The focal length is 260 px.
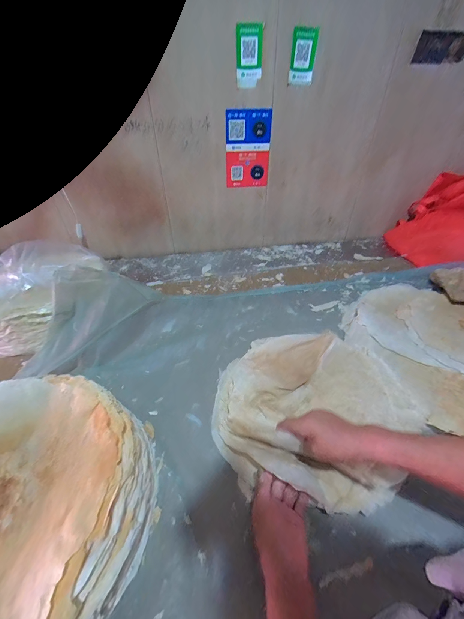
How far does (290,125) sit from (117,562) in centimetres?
121.0

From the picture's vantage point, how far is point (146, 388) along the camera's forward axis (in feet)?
1.913

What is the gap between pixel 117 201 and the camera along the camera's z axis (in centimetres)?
99.6

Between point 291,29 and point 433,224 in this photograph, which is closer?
point 291,29

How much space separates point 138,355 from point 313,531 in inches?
19.71

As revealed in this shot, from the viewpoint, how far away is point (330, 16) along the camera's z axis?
814mm

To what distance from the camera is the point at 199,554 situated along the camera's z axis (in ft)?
1.196

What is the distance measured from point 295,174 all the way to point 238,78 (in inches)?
15.12

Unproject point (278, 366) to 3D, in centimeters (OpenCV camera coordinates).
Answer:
(9.7, 12.0, 53.5)

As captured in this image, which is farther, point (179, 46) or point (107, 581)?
point (179, 46)

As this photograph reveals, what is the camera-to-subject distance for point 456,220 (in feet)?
3.454

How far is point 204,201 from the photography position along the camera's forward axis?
1040 millimetres

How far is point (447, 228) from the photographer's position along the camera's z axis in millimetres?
1082

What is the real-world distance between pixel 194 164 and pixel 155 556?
3.517ft

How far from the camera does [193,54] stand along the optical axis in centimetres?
75.5

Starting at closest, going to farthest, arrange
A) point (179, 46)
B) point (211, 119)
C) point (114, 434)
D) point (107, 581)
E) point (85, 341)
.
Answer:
1. point (107, 581)
2. point (114, 434)
3. point (85, 341)
4. point (179, 46)
5. point (211, 119)

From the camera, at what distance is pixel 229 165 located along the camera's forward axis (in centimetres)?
98.4

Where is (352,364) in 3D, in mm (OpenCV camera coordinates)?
(276, 126, 585)

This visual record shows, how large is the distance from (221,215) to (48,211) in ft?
2.151

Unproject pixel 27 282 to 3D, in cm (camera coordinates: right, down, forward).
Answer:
(-56.0, -7.5, 70.2)

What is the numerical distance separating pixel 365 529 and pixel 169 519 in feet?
0.974

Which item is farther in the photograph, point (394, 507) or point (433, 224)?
point (433, 224)

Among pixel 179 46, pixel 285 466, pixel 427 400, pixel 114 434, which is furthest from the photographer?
pixel 179 46
